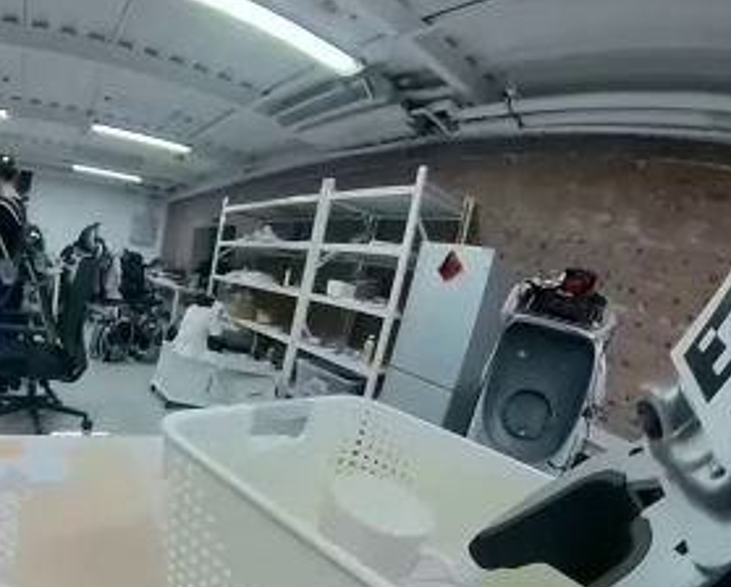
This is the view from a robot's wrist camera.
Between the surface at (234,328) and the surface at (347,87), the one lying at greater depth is the surface at (234,328).
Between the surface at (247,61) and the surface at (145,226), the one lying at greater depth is the surface at (145,226).
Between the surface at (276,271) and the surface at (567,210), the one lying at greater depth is the surface at (276,271).
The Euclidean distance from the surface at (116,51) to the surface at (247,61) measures 110 cm.
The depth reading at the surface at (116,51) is 282 cm.
